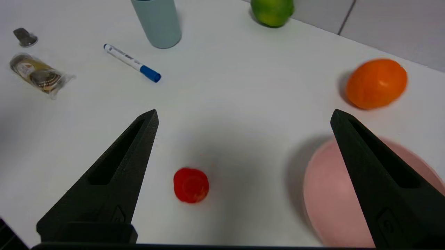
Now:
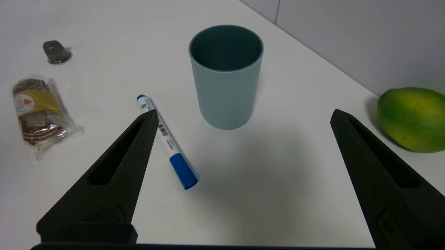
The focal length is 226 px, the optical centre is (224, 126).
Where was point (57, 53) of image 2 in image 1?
[26, 37]
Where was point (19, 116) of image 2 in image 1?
[29, 75]
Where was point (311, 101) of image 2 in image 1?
[216, 18]
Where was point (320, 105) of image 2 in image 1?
[222, 18]
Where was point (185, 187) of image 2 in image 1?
[154, 80]
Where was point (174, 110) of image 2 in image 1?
[131, 47]
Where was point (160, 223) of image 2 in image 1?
[147, 101]
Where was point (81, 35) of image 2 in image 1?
[35, 22]
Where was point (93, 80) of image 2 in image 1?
[64, 47]
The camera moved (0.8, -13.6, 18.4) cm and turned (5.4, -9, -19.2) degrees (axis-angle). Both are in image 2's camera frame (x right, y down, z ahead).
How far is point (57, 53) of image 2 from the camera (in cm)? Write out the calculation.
Match in image 1: (26, 37)
Lens distortion: small
With the camera's turn undone = (26, 37) rotated by (-5.4, 9, 19.2) degrees = (117, 22)
Disparity in x = 117 - 57 = 60 px
Pixels from centre = 117 - 224 = -107 px
Depth = (focal length · move right - pixels from centre · move ahead) / disparity = (226 · 0.8 - (-107) · 18.4) / 60 = (180.8 - (-1968.8)) / 60 = 2149.6 / 60 = 35.8 cm
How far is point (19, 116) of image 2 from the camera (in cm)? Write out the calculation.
Match in image 1: (29, 75)
Lens distortion: small
With the camera's turn undone = (29, 75) rotated by (-5.4, 9, 19.2) degrees = (107, 53)
Disparity in x = 107 - 19 = 88 px
Pixels from centre = 107 - 224 = -117 px
Depth = (focal length · move right - pixels from centre · move ahead) / disparity = (226 · 0.8 - (-117) · 18.4) / 88 = (180.8 - (-2152.8)) / 88 = 2333.6 / 88 = 26.5 cm
